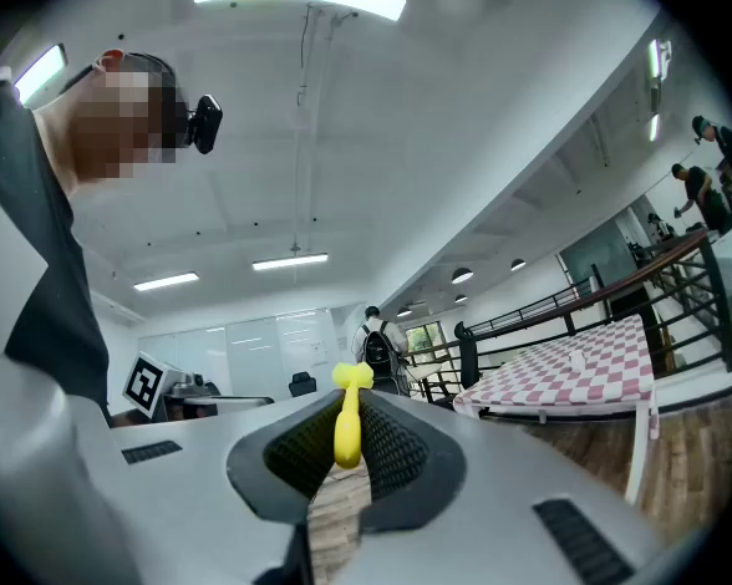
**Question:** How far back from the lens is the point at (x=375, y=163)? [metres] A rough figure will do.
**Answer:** approx. 2.56 m

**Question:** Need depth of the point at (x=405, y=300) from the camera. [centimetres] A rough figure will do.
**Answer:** approx. 686 cm

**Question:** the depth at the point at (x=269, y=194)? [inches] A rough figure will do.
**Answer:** approx. 98 in

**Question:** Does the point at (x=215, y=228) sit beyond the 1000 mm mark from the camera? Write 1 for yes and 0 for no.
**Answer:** 1

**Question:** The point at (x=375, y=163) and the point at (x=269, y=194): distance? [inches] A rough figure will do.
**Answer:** approx. 66 in

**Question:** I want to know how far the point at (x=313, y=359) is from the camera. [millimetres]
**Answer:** approx. 3430 mm

